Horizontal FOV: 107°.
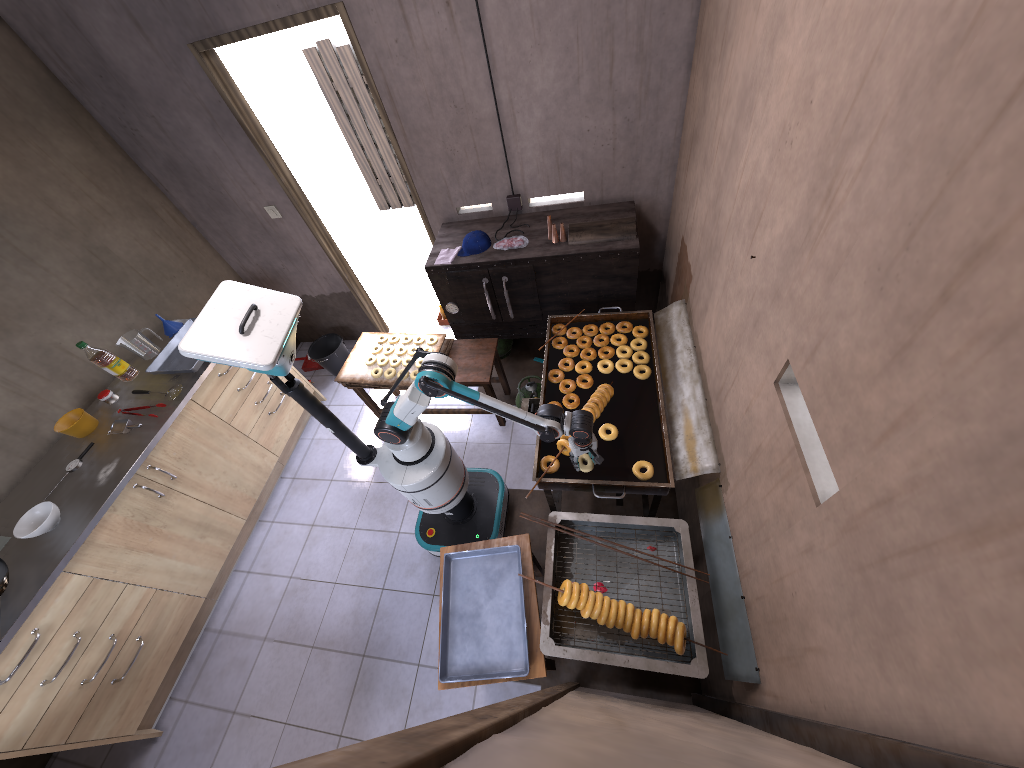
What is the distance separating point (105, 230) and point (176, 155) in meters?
0.580

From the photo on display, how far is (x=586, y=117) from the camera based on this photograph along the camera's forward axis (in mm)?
1808

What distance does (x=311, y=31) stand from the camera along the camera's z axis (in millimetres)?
3506

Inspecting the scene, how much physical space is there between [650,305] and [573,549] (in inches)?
74.14

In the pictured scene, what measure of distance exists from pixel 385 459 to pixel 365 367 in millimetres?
907

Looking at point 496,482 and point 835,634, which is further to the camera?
point 496,482

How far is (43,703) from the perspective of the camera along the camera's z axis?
4.836ft

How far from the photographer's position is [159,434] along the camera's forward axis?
1839 millimetres

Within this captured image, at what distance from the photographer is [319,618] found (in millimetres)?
2050

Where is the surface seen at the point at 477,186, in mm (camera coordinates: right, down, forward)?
(-195, -1114, 2141)

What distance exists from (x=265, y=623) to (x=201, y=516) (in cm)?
68.4

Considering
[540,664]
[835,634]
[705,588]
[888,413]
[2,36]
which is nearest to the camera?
[888,413]

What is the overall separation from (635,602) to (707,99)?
1.795 m

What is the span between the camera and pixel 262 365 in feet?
3.034

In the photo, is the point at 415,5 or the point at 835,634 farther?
the point at 415,5

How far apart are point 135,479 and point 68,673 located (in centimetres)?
76.8

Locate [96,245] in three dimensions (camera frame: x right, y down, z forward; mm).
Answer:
(-2299, -766, 2100)

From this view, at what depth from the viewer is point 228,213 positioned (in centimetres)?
249.1

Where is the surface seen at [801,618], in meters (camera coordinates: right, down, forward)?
(0.594, 0.482, 0.780)

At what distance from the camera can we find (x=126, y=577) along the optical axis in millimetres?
1736

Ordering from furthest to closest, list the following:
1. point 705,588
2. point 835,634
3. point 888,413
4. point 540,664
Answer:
point 705,588
point 540,664
point 835,634
point 888,413

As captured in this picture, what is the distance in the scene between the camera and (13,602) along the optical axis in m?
1.427

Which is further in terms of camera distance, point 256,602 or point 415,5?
point 256,602
